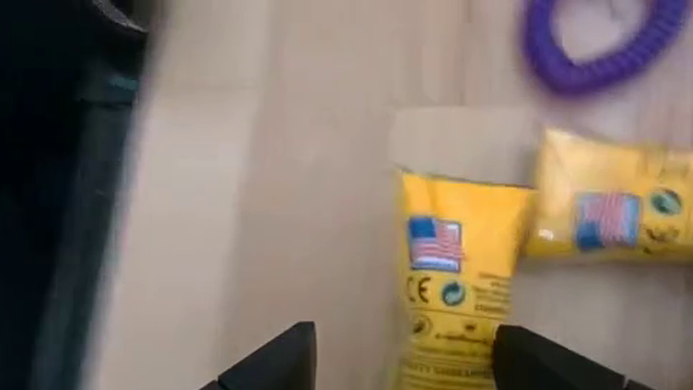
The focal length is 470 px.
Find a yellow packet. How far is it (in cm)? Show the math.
Location: (634, 201)
Endpoints: (670, 258), (677, 151)
Span in pixels = sqrt((677 - 670)^2 + (258 - 151)^2) = 107 px
Physical span ≈ 2.5 cm
Distance from the camera = focal length * physical span / span in pixels = 470 * 2.5 / 107 = 11.0 cm
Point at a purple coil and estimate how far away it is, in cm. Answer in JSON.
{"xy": [571, 79], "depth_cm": 13.4}
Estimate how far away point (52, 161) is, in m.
0.169
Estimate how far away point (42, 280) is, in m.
0.165
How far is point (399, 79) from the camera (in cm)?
14.7
